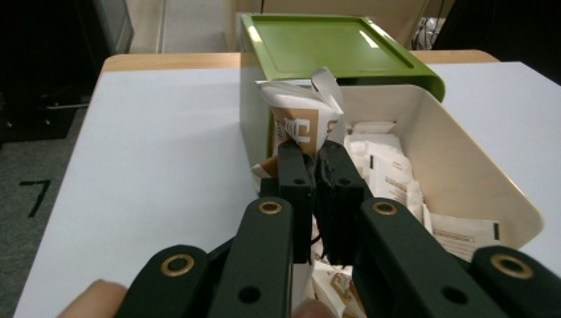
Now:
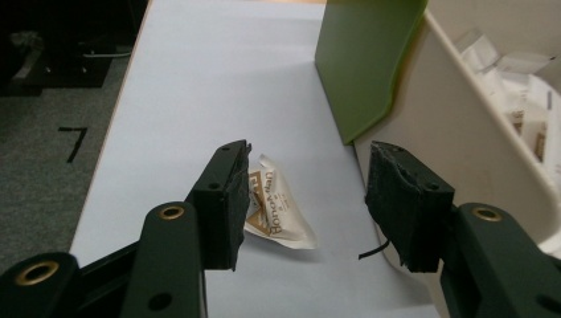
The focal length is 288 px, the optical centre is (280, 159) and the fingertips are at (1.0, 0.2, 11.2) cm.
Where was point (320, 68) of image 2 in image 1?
[243, 128]
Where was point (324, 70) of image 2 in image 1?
[244, 131]
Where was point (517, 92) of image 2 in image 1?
[360, 152]
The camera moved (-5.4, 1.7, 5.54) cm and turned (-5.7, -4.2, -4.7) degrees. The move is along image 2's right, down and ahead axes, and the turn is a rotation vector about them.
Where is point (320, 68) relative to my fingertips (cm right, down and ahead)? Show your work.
In image 1: (243, 128)
Lens distortion: small
Without the rotation = (243, 128) rotated by (5.7, 4.2, 4.7) degrees = (268, 97)
Parallax in x = 268 - 320 = -52 px
Pixels from centre = 268 - 280 = -12 px
Depth = (focal length * move right - pixels from centre * move ahead) / parallax = (288 * (-5.4) - (-12) * 5.54) / (-52) = (-1555.2 - (-66.48)) / (-52) = -1488.72 / (-52) = 28.6 cm
Right of the camera = (x - centre x) * depth / focal length = (320 - 280) * 28.6 / 288 = 4.0 cm
Down from the camera = (y - centre y) * depth / focal length = (68 - 159) * 28.6 / 288 = -9.0 cm
From the fingertips = (right, down, depth) - fingertips = (4.0, -9.0, 28.6) - (1.0, 0.2, 11.2) = (3.0, -9.2, 17.4) cm
Between the fingers? no
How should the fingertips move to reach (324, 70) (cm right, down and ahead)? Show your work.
In image 1: (244, 131)
Lens distortion: small
Without the rotation = (244, 131) rotated by (5.7, 4.2, 4.7) degrees = (269, 100)
Parallax in x = 269 - 324 = -55 px
Pixels from centre = 269 - 280 = -11 px
Depth = (focal length * move right - pixels from centre * move ahead) / parallax = (288 * (-5.4) - (-11) * 5.54) / (-55) = (-1555.2 - (-60.94)) / (-55) = -1494.26 / (-55) = 27.2 cm
Right of the camera = (x - centre x) * depth / focal length = (324 - 280) * 27.2 / 288 = 4.2 cm
Down from the camera = (y - centre y) * depth / focal length = (70 - 159) * 27.2 / 288 = -8.4 cm
From the fingertips = (right, down, depth) - fingertips = (4.2, -8.4, 27.2) - (1.0, 0.2, 11.2) = (3.2, -8.6, 16.0) cm
Between the fingers? no
